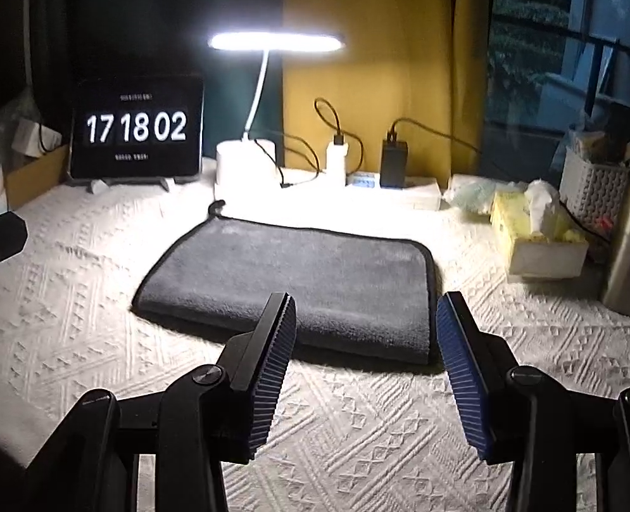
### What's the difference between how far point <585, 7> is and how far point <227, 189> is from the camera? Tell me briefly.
Measured from the camera, point <585, 7> sits behind point <227, 189> by 111.5 centimetres.

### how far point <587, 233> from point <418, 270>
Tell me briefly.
The real-world distance between point <587, 233> and point <418, 270> is approximately 24.6 centimetres.

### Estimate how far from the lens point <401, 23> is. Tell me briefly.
The depth of point <401, 23> is 46.3 centimetres.

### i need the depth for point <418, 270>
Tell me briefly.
Point <418, 270> appears at a camera distance of 43.4 centimetres.

